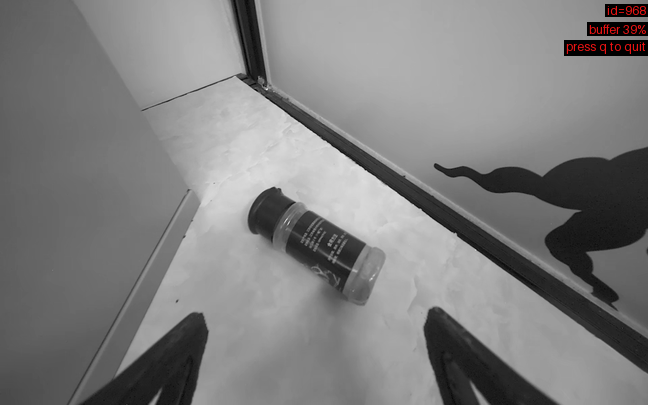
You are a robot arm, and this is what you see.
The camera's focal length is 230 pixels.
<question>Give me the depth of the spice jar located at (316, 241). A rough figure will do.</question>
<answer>About 16 cm.</answer>
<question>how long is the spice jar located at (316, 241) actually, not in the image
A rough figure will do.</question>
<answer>About 10 cm.</answer>
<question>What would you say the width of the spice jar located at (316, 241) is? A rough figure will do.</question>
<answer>About 3 cm.</answer>
